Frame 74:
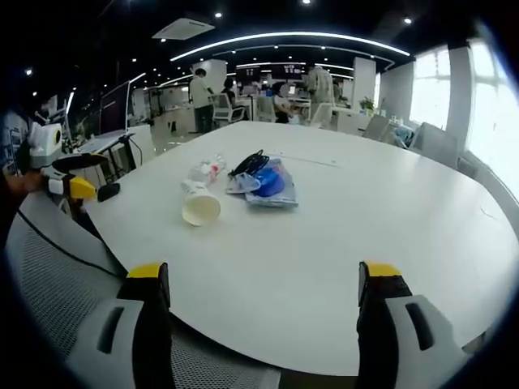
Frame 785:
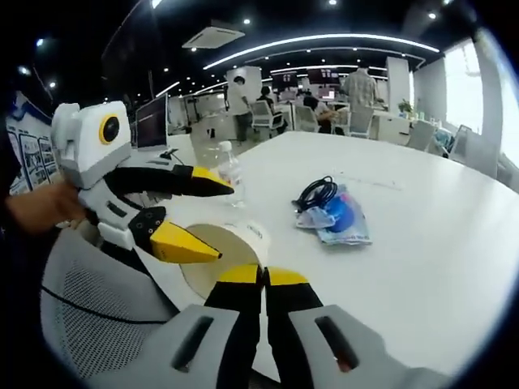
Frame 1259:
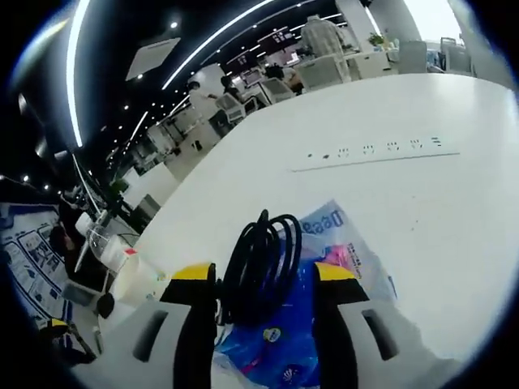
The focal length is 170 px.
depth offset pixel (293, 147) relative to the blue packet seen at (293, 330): 27 centimeters.
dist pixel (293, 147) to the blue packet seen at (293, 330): 34 centimeters.
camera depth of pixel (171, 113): 451 centimeters.
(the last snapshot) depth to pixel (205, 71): 427 centimeters.
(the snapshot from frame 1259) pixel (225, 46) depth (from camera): 382 centimeters.
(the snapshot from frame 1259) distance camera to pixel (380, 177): 19 centimeters.
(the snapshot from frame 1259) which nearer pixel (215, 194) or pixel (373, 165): Pixel (373, 165).
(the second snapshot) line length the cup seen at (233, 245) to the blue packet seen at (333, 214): 28 centimeters.
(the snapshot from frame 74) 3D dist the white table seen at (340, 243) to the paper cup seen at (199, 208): 27 centimeters.
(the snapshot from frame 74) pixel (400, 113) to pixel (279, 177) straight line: 497 centimeters.
